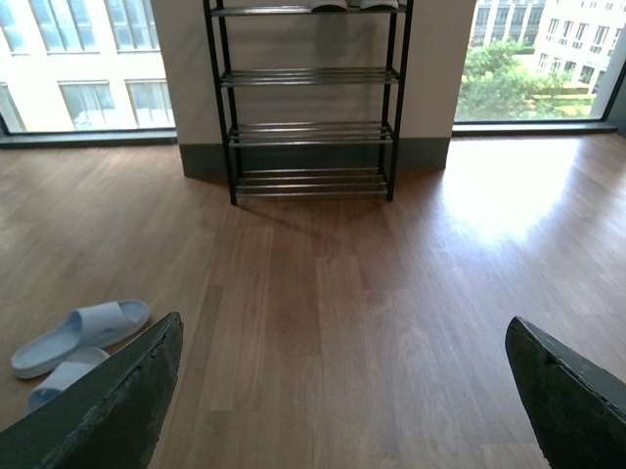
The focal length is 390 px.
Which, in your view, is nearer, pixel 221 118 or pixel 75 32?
pixel 221 118

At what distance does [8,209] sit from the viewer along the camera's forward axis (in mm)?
1220

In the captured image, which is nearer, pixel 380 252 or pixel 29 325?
pixel 29 325

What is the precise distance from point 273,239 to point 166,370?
0.996m

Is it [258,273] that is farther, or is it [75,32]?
[75,32]

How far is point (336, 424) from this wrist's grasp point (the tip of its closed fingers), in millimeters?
590

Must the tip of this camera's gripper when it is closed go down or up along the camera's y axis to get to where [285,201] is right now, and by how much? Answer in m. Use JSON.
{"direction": "up", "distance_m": 0.146}

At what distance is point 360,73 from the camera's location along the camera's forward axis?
4.079 ft

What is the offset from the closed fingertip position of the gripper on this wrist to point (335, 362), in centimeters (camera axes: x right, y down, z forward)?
(3.2, 20.6, 62.1)

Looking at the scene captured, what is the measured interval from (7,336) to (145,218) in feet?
1.621

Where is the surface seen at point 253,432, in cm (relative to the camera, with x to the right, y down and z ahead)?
(-9.4, 30.5, 61.1)

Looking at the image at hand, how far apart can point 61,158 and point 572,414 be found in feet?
6.316

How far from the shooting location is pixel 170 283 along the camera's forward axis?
90.9cm

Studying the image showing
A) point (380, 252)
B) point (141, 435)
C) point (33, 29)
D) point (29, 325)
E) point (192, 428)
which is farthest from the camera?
point (33, 29)

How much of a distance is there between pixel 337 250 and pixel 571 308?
54.8cm

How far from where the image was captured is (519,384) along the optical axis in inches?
3.66

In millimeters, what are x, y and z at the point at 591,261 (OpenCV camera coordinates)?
(720, 58, 1000)

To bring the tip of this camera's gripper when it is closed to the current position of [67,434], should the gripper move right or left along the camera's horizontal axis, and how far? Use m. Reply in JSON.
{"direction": "left", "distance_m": 0.046}

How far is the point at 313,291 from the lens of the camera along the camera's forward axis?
88.8cm

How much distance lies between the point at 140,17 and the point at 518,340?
1.879m

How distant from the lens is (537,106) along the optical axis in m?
1.805

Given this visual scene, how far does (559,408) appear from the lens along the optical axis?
0.080 meters

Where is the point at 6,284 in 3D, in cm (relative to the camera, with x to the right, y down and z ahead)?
(-71.9, 10.7, 90.4)

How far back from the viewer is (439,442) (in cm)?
59.5

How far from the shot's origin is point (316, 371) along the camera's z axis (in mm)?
705

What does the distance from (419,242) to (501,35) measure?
1.187 m

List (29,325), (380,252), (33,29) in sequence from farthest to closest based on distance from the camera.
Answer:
(33,29) → (380,252) → (29,325)
